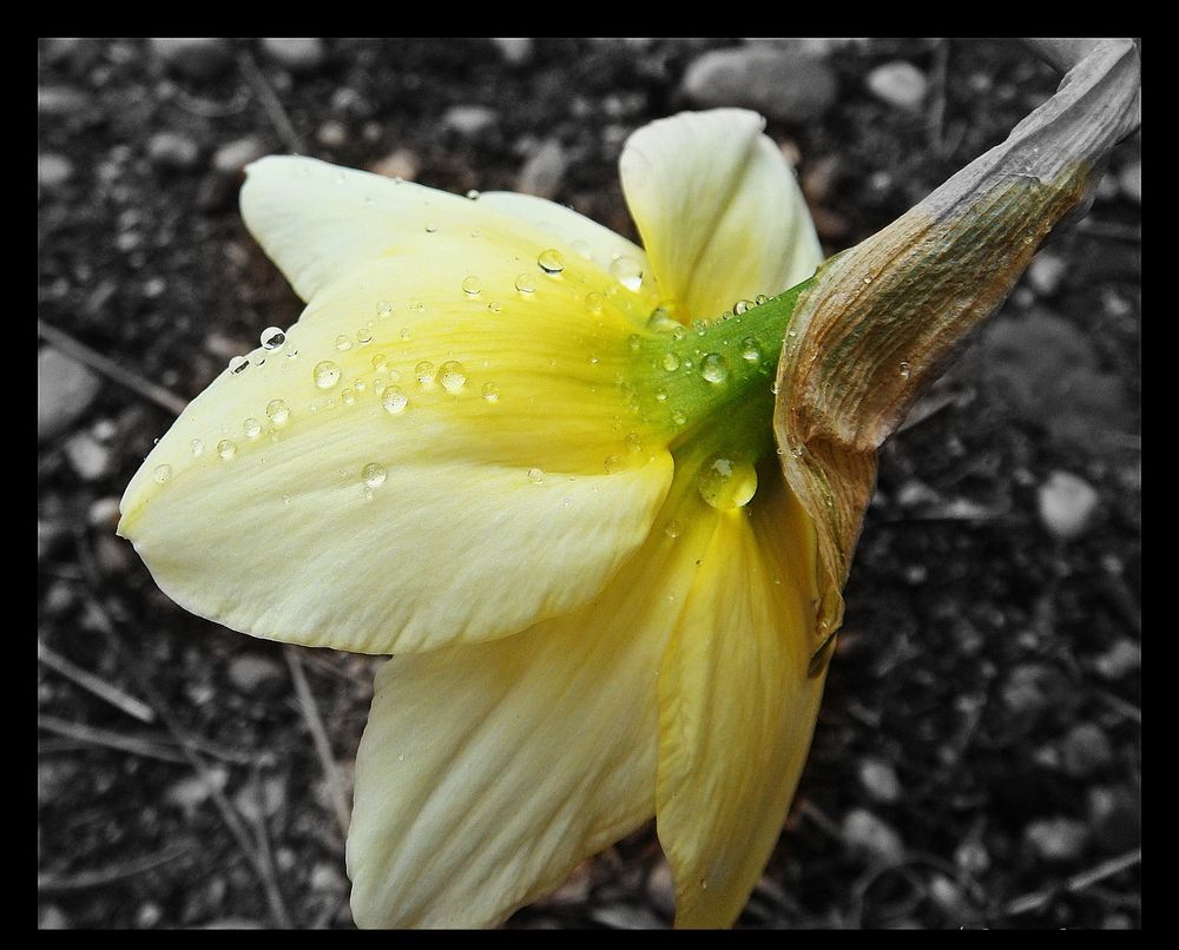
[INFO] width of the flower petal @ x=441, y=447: 0.029 m
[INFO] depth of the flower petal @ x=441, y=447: 0.099 m
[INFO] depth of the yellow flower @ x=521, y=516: 0.098 m
